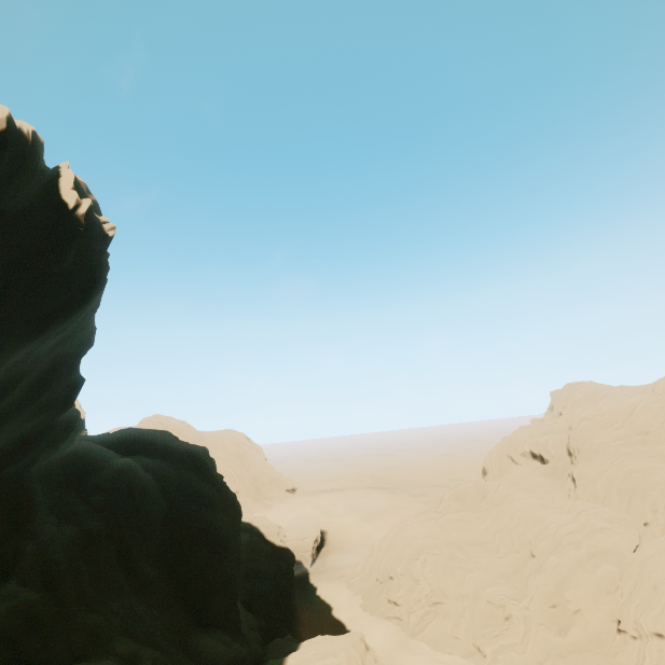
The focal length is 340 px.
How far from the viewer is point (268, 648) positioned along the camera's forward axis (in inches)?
1284

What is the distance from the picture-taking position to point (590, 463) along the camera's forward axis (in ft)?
162

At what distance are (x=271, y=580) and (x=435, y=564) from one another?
20994mm

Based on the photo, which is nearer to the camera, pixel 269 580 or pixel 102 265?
pixel 102 265

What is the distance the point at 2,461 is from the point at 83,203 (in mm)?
14809

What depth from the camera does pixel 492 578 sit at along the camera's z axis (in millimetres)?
41442

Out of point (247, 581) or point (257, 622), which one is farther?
point (247, 581)

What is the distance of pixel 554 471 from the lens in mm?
55602

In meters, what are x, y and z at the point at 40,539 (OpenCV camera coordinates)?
(-15.86, 11.27, 18.65)

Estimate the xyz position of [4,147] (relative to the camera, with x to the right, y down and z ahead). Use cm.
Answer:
(-1290, -728, 1361)

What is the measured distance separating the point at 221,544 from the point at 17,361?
24.9 metres

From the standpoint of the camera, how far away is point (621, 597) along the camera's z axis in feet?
116

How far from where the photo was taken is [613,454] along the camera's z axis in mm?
49076

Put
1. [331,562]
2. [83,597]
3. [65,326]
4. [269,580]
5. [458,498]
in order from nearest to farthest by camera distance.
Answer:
[65,326]
[83,597]
[269,580]
[458,498]
[331,562]

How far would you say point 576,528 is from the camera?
40.4 meters

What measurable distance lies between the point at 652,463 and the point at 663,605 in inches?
764

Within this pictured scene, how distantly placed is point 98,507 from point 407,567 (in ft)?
122

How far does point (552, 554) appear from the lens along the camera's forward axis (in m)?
38.9

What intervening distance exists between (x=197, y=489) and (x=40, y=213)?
94.4ft

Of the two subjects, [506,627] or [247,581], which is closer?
[506,627]

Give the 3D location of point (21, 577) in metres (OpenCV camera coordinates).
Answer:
(-14.97, 11.78, 16.49)

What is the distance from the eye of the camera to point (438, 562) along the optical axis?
42784mm

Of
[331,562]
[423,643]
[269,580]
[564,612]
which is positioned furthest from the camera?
[331,562]
